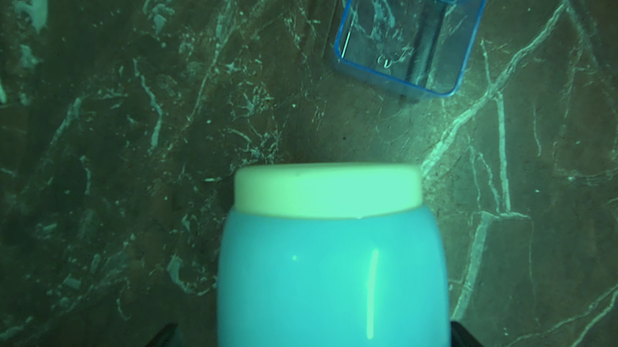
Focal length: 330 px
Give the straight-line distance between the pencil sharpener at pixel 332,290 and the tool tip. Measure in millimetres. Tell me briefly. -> It measures 42 mm.
